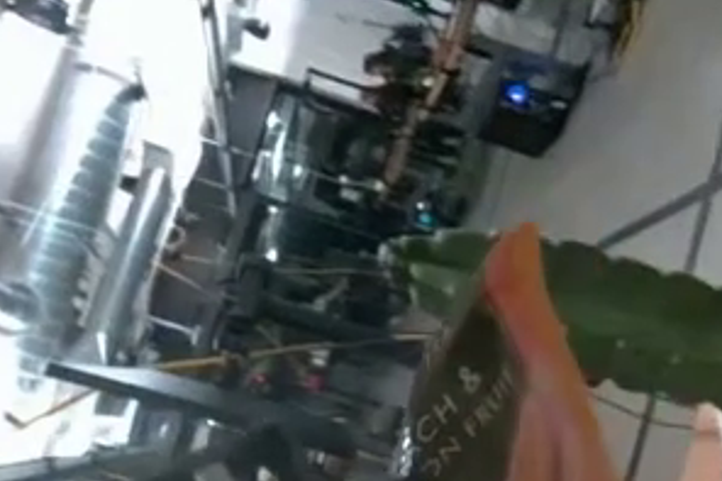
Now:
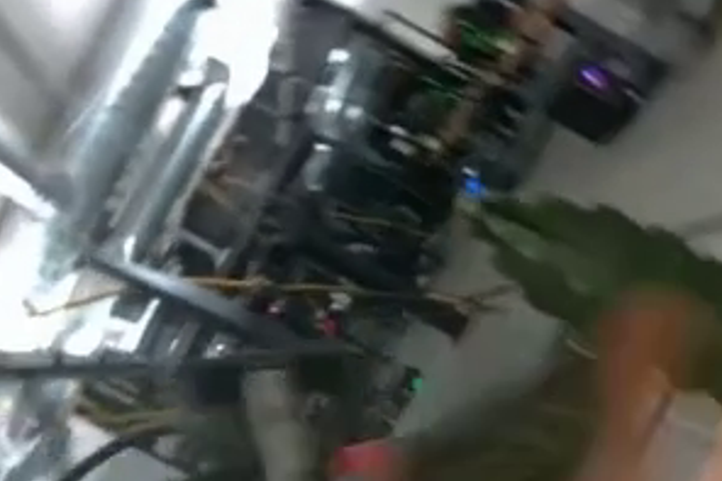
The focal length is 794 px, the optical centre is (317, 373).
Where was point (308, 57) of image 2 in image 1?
[242, 127]
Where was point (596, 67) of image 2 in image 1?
[520, 84]
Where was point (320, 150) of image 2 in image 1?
[272, 212]
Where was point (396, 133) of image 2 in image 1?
[342, 182]
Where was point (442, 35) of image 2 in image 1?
[366, 82]
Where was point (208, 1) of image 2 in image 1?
[138, 92]
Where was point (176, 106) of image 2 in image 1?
[124, 197]
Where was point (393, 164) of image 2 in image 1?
[345, 213]
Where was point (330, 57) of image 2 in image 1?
[268, 122]
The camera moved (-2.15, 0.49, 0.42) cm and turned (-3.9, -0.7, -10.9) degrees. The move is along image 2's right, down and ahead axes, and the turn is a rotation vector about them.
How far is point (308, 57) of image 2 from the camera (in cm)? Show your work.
Match in image 1: (242, 127)
Lens distortion: small
Without the rotation = (242, 127) rotated by (3.9, 0.7, 10.9) degrees = (304, 58)
Shift in x = 304 − 308 = -4 px, too small to triangulate
Depth ≈ 473.7 cm
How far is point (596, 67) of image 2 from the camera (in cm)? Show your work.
Match in image 1: (520, 84)
Lens distortion: small
Without the rotation = (520, 84) rotated by (3.9, 0.7, 10.9) degrees = (594, 67)
Shift in x = 594 − 596 = -2 px, too small to triangulate
Depth ≈ 470.6 cm
